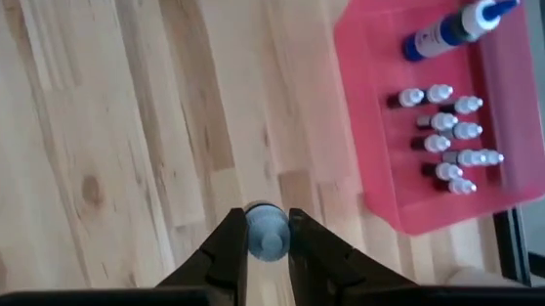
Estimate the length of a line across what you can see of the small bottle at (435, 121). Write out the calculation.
True span: about 4.4 cm
Opposite edges: (416, 121), (457, 121)
Apparent span = 457 - 416 = 41 px
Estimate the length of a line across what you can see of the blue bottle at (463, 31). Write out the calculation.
True span: about 3.1 cm
Opposite edges: (455, 13), (469, 42)
Apparent span = sqrt((469 - 455)^2 + (42 - 13)^2) = 32 px
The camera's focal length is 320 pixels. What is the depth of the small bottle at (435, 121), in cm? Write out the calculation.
Depth = focal length * true span / apparent span = 320 * 4.4 / 41 = 34.3 cm
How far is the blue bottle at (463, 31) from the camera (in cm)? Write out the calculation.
Depth = focal length * true span / apparent span = 320 * 3.1 / 32 = 31.0 cm
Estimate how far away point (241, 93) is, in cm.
34.8
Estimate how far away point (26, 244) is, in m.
0.317
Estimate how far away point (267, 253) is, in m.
0.098
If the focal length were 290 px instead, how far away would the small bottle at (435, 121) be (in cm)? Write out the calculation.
Depth = focal length * true span / apparent span = 290 * 4.4 / 41 = 31.1 cm
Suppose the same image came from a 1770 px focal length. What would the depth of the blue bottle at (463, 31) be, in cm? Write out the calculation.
Depth = focal length * true span / apparent span = 1770 * 3.1 / 32 = 171.5 cm
